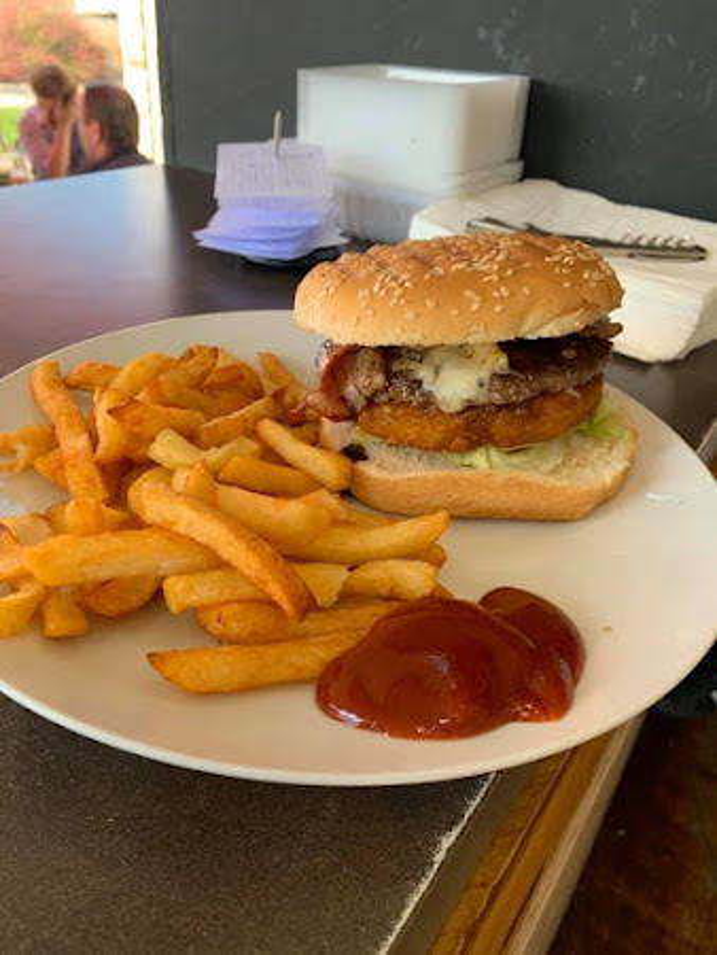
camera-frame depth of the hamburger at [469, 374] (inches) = 18.7
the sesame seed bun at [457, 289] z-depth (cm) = 47.0
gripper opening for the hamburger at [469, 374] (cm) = 11.0
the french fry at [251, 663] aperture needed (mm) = 12
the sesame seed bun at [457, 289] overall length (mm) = 115
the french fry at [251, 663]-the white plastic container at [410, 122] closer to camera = french fry
